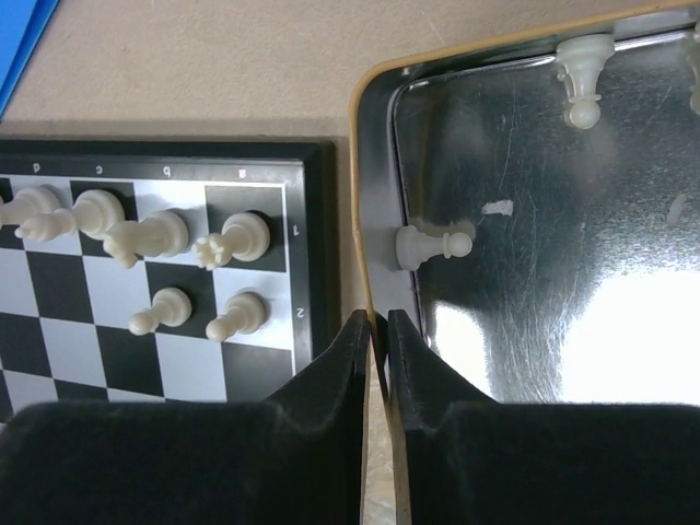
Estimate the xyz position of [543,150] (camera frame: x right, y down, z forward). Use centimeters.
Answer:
(6.3, -3.6, 15.0)

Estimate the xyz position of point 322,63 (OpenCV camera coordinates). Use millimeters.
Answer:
(-10, -70, 170)

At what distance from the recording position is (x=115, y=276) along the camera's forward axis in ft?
0.67

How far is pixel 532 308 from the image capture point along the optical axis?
6.42 inches

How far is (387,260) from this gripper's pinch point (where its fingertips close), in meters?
0.03

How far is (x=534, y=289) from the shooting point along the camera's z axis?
0.529ft

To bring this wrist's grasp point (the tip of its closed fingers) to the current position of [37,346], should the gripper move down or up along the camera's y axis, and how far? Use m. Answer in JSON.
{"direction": "down", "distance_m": 0.022}

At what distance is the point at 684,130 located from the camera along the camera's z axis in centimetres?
13.8

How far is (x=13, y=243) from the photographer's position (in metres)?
0.22

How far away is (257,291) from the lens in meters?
0.18

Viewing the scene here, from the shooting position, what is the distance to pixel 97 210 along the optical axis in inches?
7.38

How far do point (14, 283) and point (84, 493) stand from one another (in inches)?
9.30

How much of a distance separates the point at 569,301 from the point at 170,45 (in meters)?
0.18

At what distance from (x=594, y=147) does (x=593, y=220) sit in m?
0.02

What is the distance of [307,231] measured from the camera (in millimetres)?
171

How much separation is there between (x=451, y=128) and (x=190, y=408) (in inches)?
5.57

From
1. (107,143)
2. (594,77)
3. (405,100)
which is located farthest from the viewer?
(107,143)

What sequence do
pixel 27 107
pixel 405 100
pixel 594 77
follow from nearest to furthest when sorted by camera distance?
pixel 594 77, pixel 405 100, pixel 27 107

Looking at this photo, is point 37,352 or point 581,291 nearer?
point 581,291

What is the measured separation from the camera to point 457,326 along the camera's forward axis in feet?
0.57

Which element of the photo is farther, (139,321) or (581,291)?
(139,321)

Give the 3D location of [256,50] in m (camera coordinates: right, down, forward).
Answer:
(-0.034, -0.077, 0.177)

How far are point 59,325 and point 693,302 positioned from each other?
256mm

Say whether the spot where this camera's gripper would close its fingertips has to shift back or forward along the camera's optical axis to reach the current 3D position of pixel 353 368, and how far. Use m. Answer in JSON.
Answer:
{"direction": "back", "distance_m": 0.053}

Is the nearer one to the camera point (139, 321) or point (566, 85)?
point (566, 85)

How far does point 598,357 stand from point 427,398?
111mm

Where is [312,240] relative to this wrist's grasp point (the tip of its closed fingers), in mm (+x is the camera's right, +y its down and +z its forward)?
(-22, -26, 23)
